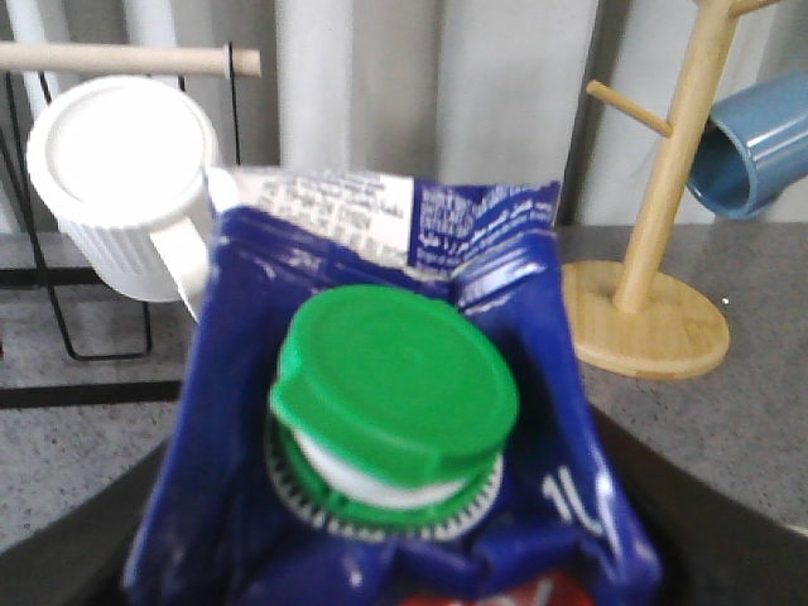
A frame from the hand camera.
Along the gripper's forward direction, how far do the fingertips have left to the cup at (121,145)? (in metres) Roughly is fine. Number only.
0.17
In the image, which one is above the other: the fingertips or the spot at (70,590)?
the fingertips
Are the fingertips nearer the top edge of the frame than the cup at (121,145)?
no
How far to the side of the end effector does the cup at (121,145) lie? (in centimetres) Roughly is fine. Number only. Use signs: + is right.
-12
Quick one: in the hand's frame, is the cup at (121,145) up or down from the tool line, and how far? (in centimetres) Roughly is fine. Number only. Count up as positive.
3
